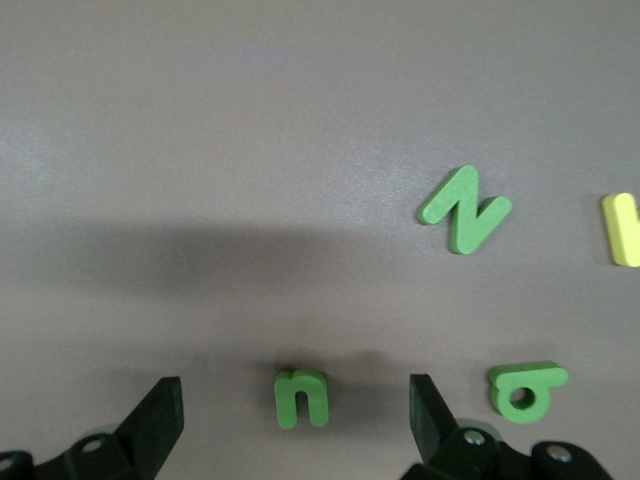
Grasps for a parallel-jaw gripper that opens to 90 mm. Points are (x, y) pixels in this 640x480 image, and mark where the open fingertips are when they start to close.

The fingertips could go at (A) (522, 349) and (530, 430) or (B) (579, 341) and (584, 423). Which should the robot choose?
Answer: A

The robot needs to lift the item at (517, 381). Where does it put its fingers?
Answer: [[522, 341], [527, 439]]

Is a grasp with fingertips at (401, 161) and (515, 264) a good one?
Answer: Yes

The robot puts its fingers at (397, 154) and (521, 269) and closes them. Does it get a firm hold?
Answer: Yes

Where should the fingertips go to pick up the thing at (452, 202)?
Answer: [[419, 171], [505, 248]]

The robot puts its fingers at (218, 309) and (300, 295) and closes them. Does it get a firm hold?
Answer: No

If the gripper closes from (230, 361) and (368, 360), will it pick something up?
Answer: No

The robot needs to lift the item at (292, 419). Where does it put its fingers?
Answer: [[253, 401], [349, 393]]

